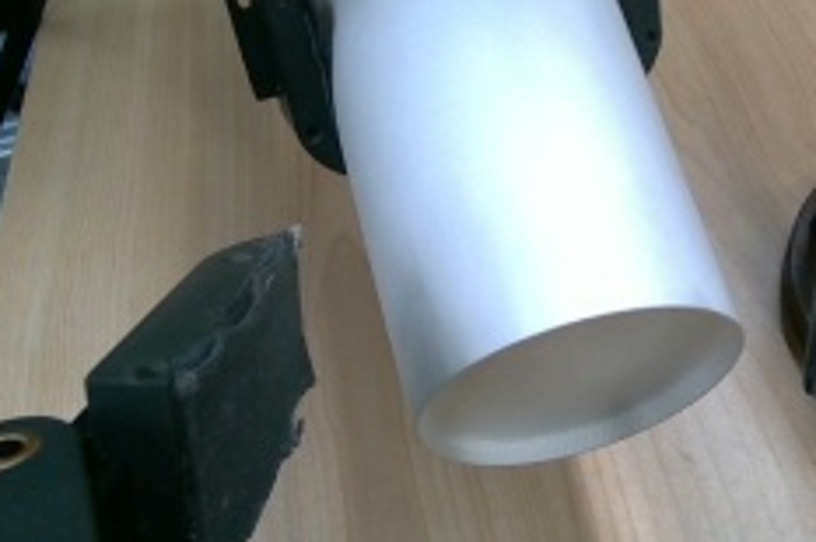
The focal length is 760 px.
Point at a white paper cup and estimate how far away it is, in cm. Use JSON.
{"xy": [555, 302], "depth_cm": 10.1}
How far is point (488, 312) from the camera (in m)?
0.104
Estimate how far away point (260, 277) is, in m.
0.085
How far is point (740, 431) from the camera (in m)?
0.203
